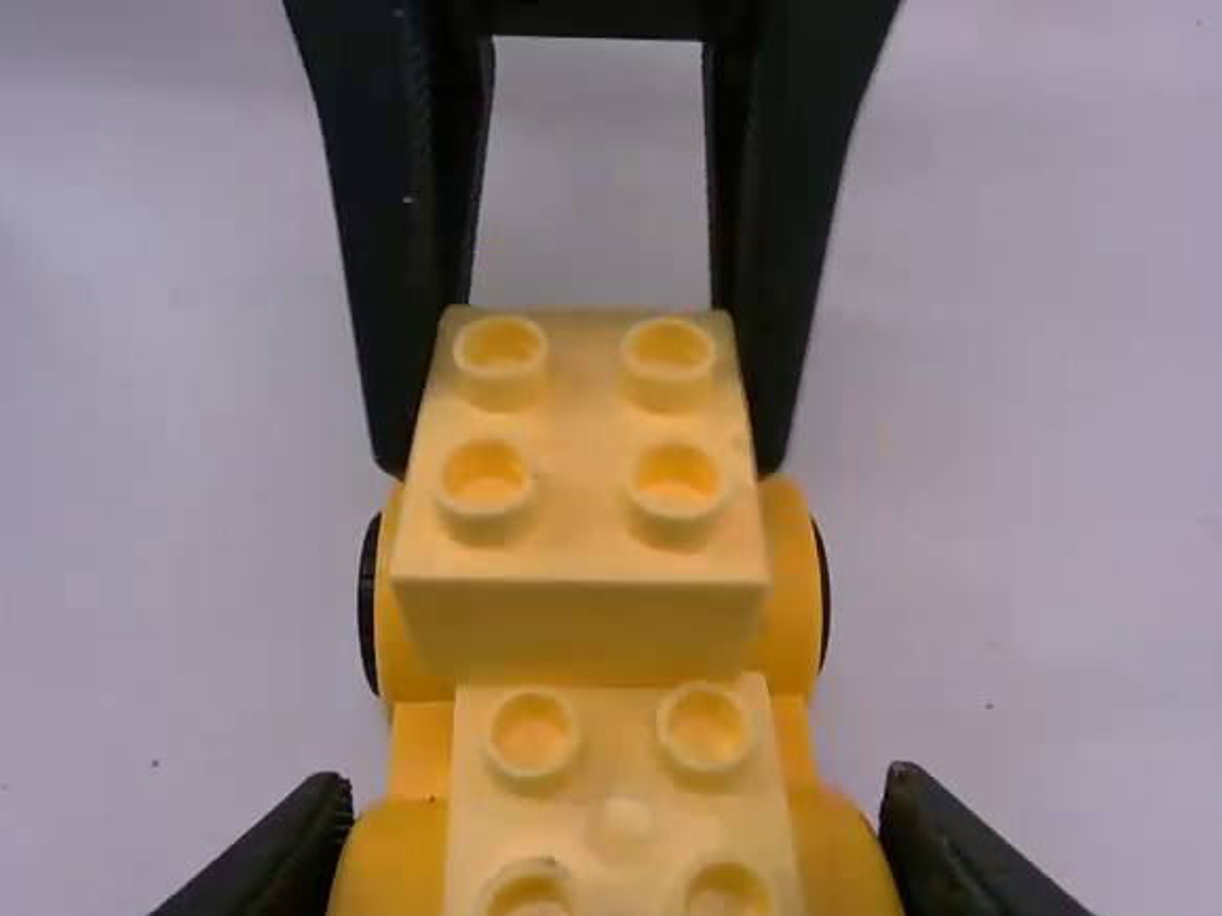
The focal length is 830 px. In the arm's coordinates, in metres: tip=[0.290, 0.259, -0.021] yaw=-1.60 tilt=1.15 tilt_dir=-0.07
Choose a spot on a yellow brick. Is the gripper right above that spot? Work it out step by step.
Yellow brick: pixel (581, 613)
Spot straight below the gripper: (614, 819)
Gap right in the image ≈ -0.006 m
Gap up in the image ≈ 0.007 m
Image right, in the arm's axes = (cos(yaw), sin(yaw)) = (cos(-1.60), sin(-1.60)) = (-0.029, -1.000)
Image up, in the arm's axes = (-sin(yaw), cos(yaw)) = (1.000, -0.029)
Move = gap right · image right + gap up · image up = -0.006 · (-0.029, -1.000) + 0.007 · (1.000, -0.029) = (0.007, 0.006) m
Goal = tip + move = (0.290, 0.259) + (0.007, 0.006) = (0.297, 0.265) m
Distance to move = √(0.007² + 0.006²) = 0.009 m
Lined up (within 0.02 m)? 0.009 < 0.02, so yes
